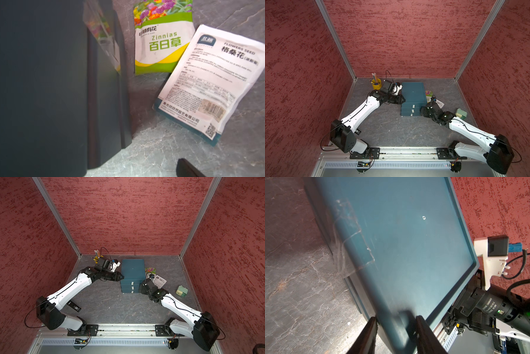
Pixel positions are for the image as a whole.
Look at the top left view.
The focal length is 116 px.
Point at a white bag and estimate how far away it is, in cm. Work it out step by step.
Position in the image: (216, 79)
Opposite edges: (183, 125), (239, 35)
Size in pixels = sqrt((239 - 183)**2 + (125 - 35)**2) = 106 px
Real size ~ 17.0 cm
Distance = focal length * real size / size in pixels = 116 * 17.0 / 106 = 18.6 cm
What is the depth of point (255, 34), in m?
0.190
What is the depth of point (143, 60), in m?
0.234
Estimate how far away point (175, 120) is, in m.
0.188
